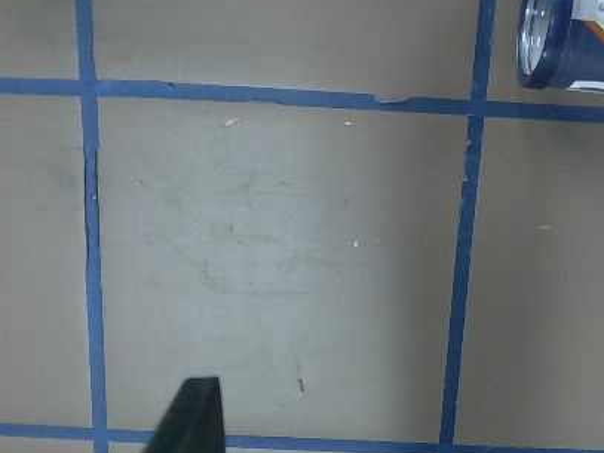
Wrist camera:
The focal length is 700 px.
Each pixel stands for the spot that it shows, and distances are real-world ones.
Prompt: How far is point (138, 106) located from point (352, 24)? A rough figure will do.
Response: approx. 14 centimeters

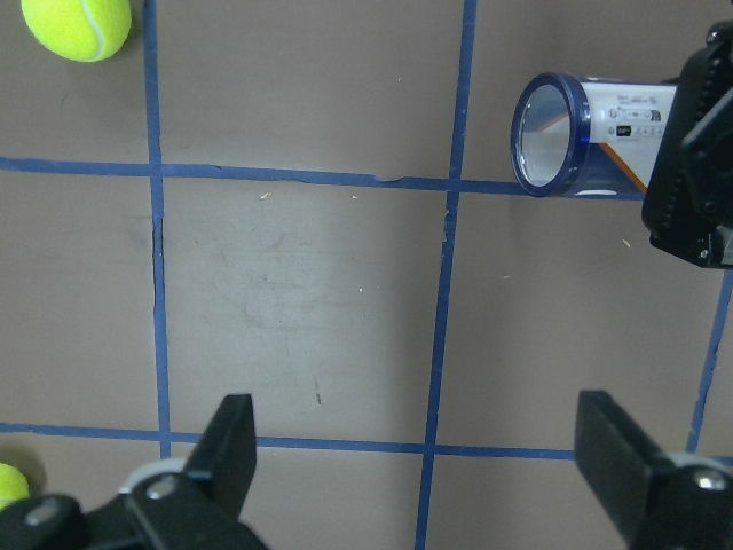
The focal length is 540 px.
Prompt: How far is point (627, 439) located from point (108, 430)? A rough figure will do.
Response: approx. 48 centimeters

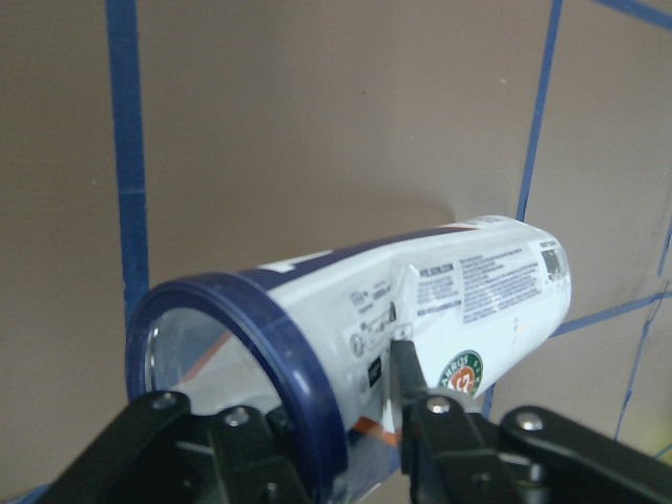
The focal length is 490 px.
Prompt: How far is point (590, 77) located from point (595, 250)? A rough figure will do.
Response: approx. 14 centimeters

